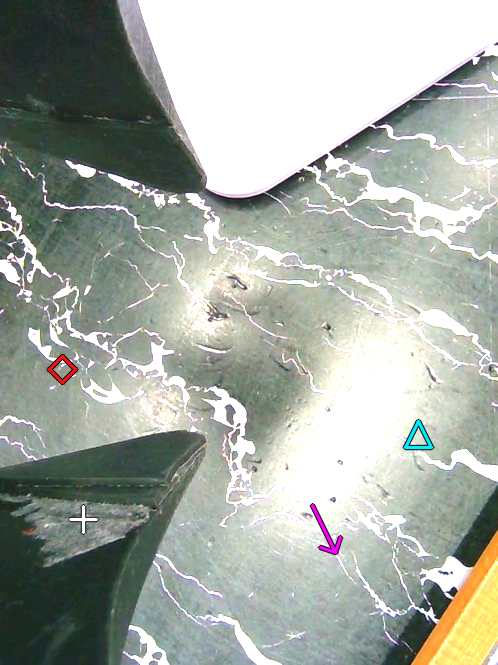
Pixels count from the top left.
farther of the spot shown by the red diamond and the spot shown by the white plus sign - The spot shown by the red diamond
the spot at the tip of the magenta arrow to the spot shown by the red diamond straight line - 19 centimetres
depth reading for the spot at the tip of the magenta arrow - 21 centimetres
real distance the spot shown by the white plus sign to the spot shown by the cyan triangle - 18 centimetres
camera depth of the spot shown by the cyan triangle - 21 centimetres
